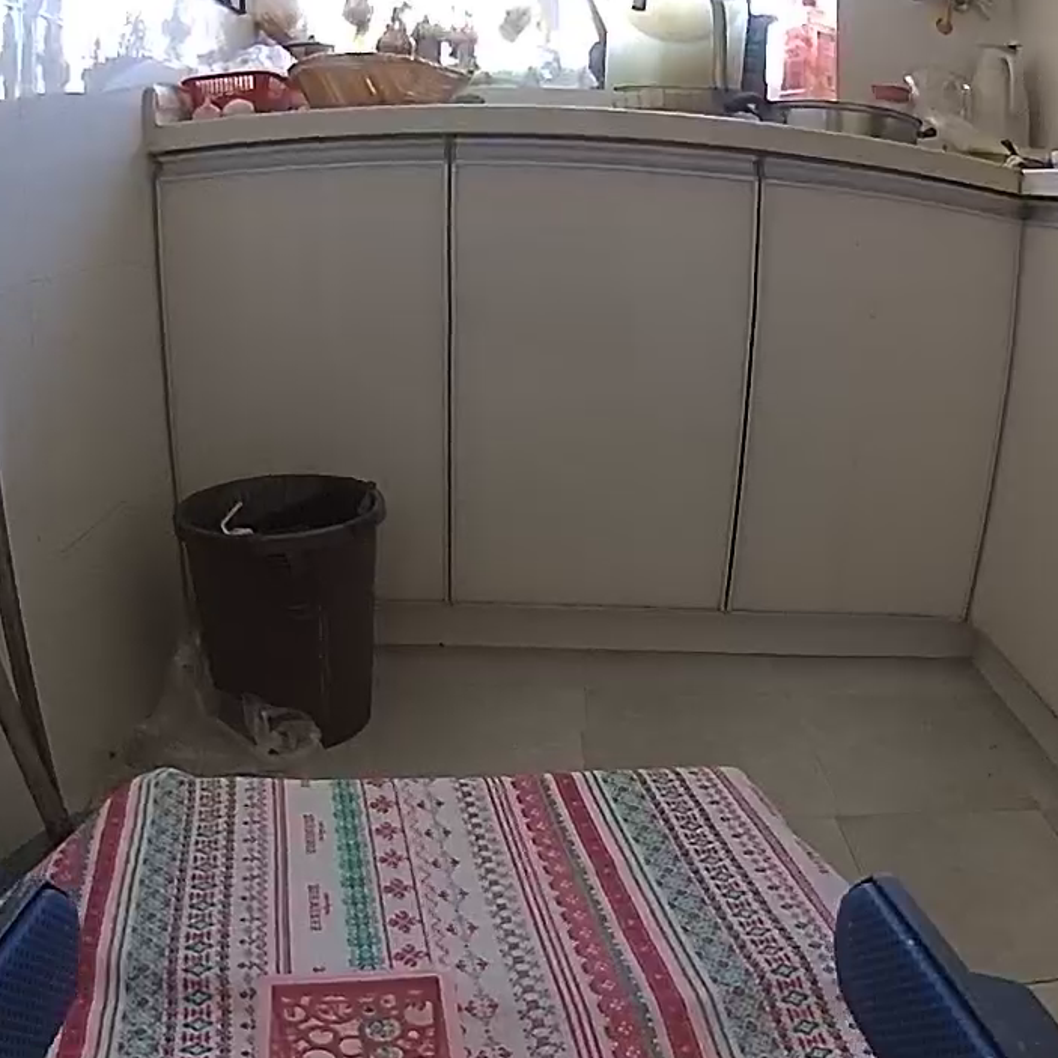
After a quarter turn to the right, which edge would the dark waste bin near [285, 598] be closer to, the bottom or top? Return JSON.
=> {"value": "top"}
To set a cup down as far from the dark waste bin near [285, 598] as possible, which side of the image should it go on, right or left? Return JSON.
=> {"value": "right"}
